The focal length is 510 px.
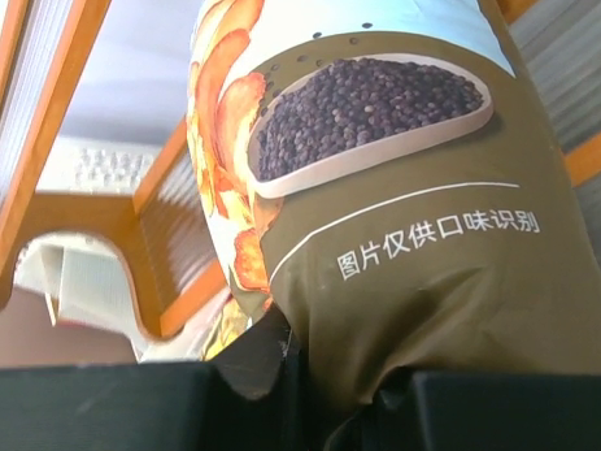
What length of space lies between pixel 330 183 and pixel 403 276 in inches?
0.98

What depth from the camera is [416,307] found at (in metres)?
0.08

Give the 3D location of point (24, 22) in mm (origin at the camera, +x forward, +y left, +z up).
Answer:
(293, 152, 111)

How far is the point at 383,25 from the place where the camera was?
0.363 ft

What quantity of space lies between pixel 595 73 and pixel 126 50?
48.8cm

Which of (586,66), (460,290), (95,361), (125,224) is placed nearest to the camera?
(460,290)

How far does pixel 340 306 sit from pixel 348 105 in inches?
1.62

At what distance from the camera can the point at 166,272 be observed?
0.47 meters

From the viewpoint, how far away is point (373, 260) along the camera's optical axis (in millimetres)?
90

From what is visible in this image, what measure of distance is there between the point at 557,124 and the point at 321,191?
299mm

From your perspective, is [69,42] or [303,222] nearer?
[303,222]

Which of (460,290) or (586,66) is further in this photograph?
(586,66)

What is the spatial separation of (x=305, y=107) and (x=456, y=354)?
0.06 meters

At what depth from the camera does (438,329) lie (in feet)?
0.27

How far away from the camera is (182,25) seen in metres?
0.58

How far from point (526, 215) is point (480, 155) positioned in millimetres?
14

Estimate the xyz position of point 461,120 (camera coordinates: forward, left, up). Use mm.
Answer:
(98, -32, 21)

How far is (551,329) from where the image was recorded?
0.08 m

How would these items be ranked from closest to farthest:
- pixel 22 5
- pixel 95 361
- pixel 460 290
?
pixel 460 290 < pixel 22 5 < pixel 95 361

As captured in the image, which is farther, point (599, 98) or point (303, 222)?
point (599, 98)

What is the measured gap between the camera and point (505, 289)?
3.26 inches

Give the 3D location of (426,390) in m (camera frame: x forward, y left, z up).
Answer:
(0.035, -0.009, -0.012)

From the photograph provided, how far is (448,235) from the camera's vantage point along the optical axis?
0.286ft
